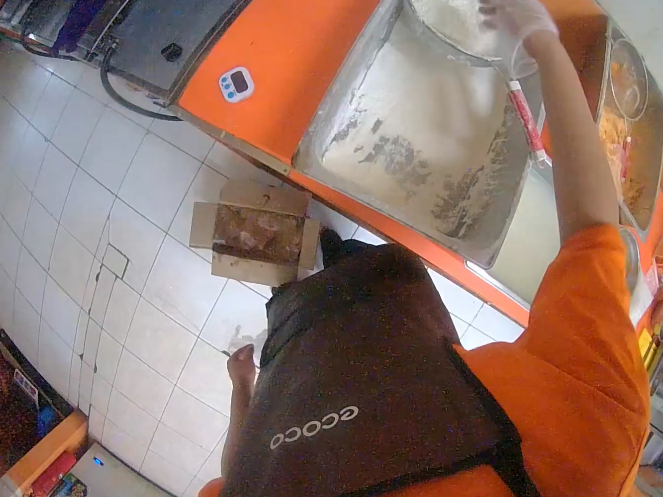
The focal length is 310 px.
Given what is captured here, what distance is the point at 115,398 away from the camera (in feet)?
4.83

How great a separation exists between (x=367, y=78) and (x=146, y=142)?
1.37 meters

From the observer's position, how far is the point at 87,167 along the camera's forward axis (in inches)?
53.04

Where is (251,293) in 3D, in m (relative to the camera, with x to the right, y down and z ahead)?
(-0.397, 0.226, 1.488)

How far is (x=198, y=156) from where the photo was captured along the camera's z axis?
1358mm

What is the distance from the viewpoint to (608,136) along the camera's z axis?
0.56 m

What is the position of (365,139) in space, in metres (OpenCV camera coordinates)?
(0.062, -0.198, 0.529)

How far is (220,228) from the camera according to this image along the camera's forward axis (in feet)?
3.84

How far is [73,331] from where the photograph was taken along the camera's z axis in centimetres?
146.0

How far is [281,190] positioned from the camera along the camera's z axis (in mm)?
1222

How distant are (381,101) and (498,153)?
0.803 feet

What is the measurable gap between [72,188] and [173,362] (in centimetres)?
125.1

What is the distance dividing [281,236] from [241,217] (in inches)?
7.18

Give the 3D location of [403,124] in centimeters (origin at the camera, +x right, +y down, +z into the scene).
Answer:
(13.6, -23.1, 52.9)

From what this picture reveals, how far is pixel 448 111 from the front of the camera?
1.735 ft

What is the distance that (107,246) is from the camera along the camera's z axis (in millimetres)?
1410
